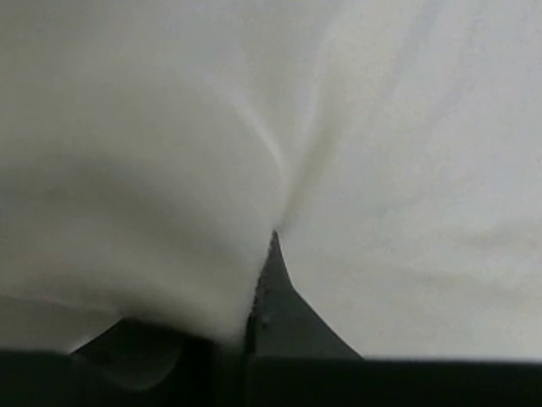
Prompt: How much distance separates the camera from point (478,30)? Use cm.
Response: about 17.6 cm

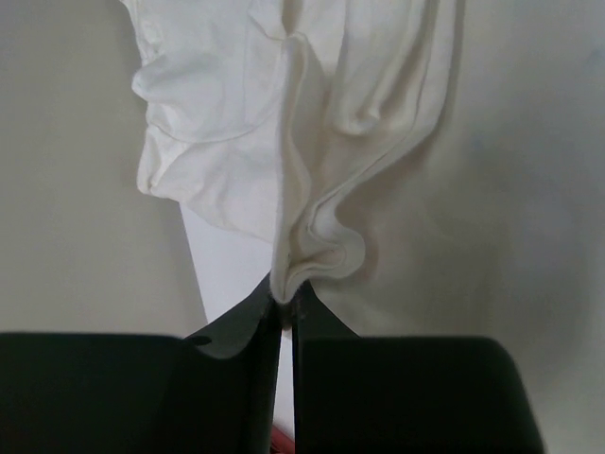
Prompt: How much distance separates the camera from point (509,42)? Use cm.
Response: about 12.1 cm

